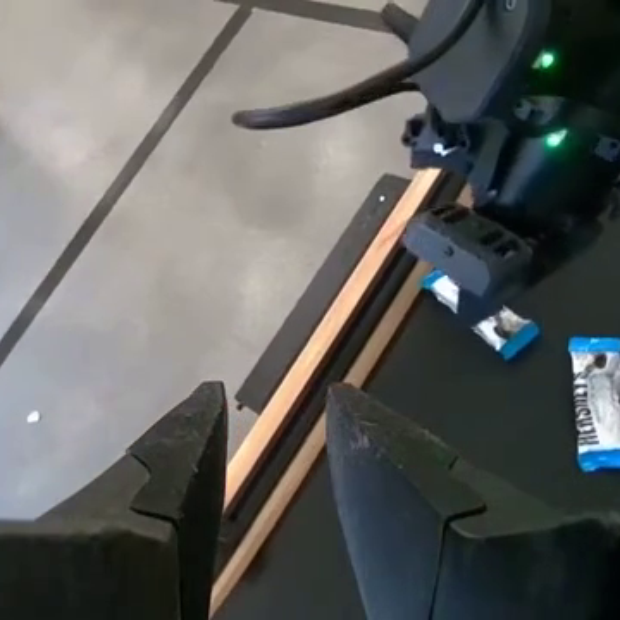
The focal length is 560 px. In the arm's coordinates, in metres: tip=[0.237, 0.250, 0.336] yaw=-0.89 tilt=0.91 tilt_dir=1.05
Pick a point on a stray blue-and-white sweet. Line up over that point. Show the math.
Stray blue-and-white sweet: at (505, 329)
Going straight down, the gripper lands at: (456, 546)
Offset right in the picture ≈ 0.061 m
Offset up in the picture ≈ 0.146 m
Picture right, in the arm's axes = (cos(yaw), sin(yaw)) = (cos(-0.89), sin(-0.89)) = (0.629, -0.777)
Picture up, in the arm's axes = (-sin(yaw), cos(yaw)) = (0.777, 0.629)
Move = offset right × picture right + offset up × picture up = 0.061 × (0.629, -0.777) + 0.146 × (0.777, 0.629) = (0.152, 0.044) m
Target = tip + move = (0.237, 0.250) + (0.152, 0.044) = (0.389, 0.294) m
Distance to move = √(0.152² + 0.044²) = 0.158 m
Lined up already (within 0.02 m)? 0.158 ≥ 0.02, so no
